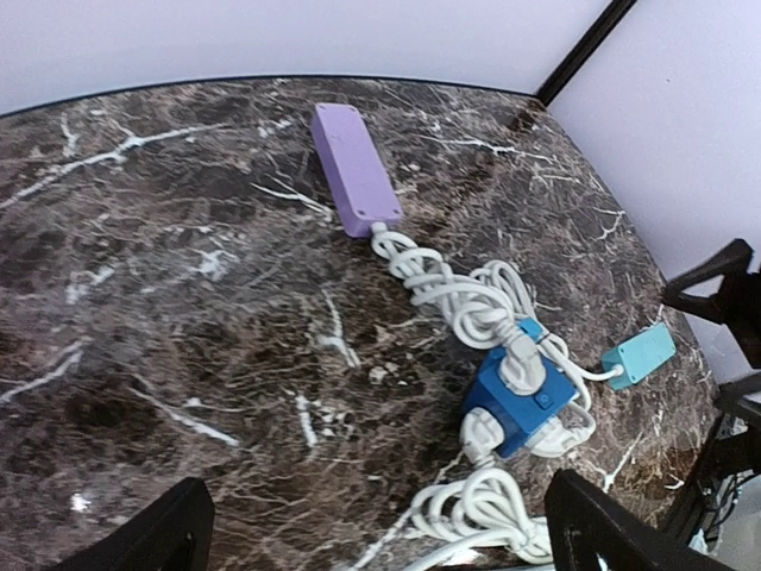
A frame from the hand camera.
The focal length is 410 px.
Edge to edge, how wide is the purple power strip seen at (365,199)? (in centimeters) Approximately 5.7 cm.
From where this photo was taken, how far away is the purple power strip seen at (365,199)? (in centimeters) I'd say 36.6 cm.
